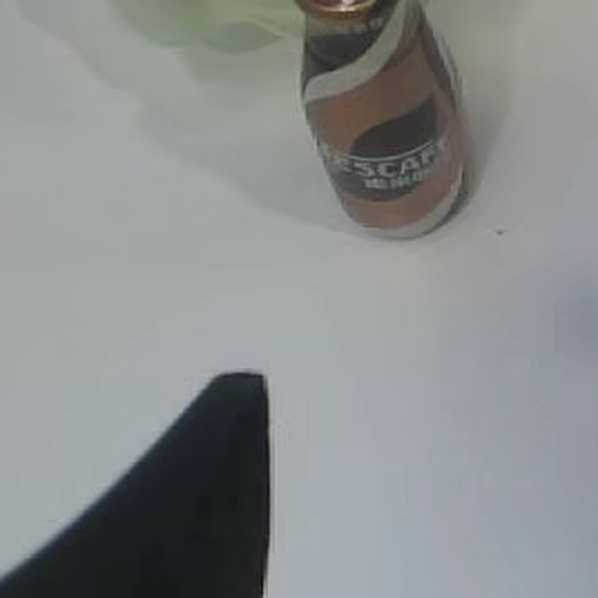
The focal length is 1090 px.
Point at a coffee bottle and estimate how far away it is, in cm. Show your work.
Location: (378, 72)
Endpoints: (303, 64), (440, 41)
Span in pixels = √((440 − 303)² + (64 − 41)²) = 139 px
Physical span ≈ 4.7 cm
Distance = focal length × physical span / span in pixels = 1090 × 4.7 / 139 = 36.9 cm
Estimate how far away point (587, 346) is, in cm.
41.2
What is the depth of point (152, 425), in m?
0.419
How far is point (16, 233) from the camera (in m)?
0.471
